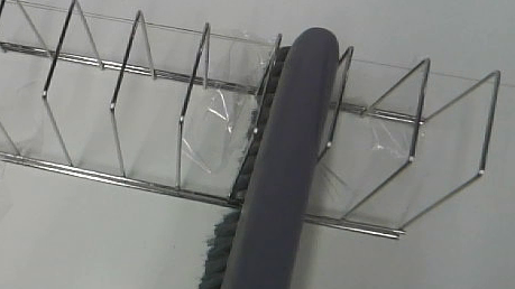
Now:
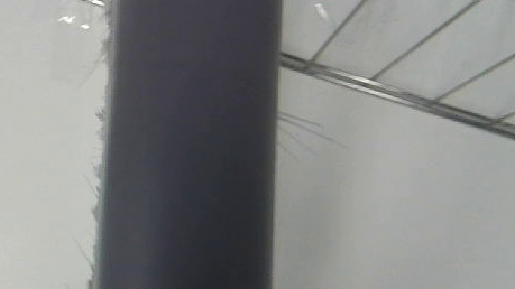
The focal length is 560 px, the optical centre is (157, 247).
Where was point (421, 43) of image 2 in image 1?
hidden
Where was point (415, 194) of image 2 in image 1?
hidden
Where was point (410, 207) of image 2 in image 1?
out of view
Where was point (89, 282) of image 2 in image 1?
out of view
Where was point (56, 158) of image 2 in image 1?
out of view
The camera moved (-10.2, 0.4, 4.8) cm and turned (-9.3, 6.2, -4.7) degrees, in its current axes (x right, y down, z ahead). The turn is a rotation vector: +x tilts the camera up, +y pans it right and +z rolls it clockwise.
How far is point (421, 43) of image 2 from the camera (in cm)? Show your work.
Same point in image 1: hidden, so can't triangulate
Depth: about 32.6 cm
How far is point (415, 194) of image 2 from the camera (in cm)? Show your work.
Same point in image 1: hidden, so can't triangulate
Depth: about 32.5 cm
